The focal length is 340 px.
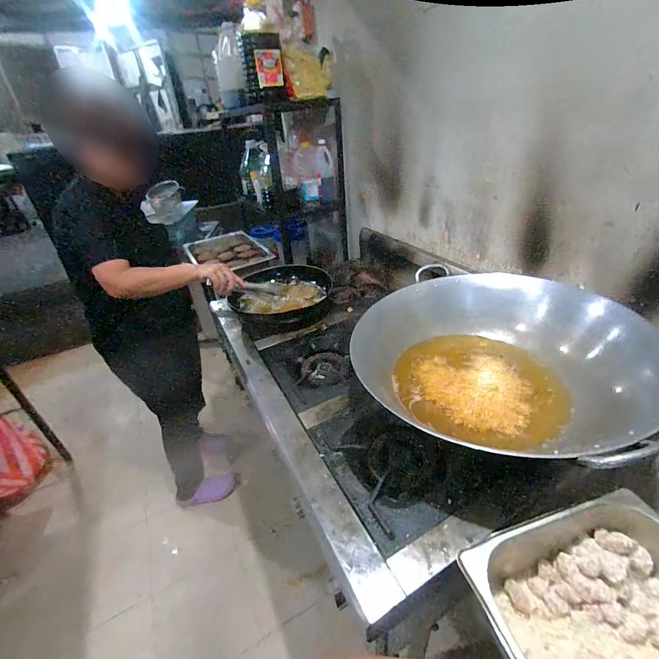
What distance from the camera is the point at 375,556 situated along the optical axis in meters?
0.528

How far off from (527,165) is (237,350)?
0.903 metres

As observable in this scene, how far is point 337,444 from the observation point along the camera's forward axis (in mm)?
709

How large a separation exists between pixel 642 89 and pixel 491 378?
58.0 centimetres

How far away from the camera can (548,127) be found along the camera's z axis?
729mm

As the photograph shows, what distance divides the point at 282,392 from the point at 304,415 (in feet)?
0.360

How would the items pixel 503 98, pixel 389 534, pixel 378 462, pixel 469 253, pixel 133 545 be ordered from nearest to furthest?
pixel 389 534 < pixel 378 462 < pixel 503 98 < pixel 469 253 < pixel 133 545

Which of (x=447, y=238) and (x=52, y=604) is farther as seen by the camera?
(x=52, y=604)

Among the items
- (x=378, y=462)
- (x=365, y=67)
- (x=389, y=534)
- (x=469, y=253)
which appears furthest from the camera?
(x=365, y=67)

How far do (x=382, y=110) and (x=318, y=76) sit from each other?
12.04 inches

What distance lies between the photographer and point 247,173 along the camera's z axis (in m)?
1.742

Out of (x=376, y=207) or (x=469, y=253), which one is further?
(x=376, y=207)

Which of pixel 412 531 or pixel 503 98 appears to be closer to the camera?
pixel 412 531

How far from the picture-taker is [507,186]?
853 mm

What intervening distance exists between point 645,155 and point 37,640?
7.078ft

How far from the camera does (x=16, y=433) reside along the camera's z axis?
1.663m

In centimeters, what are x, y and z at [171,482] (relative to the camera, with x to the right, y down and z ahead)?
(-68.9, 66.6, 147.5)

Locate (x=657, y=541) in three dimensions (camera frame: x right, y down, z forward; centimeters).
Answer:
(41.4, 26.8, 43.3)

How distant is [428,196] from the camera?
1100 millimetres

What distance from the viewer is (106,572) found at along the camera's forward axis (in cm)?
129.9

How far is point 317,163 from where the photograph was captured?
147.8cm

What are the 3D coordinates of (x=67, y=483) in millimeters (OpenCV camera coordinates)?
(-1268, 742, 1634)

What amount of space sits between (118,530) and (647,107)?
2036 millimetres
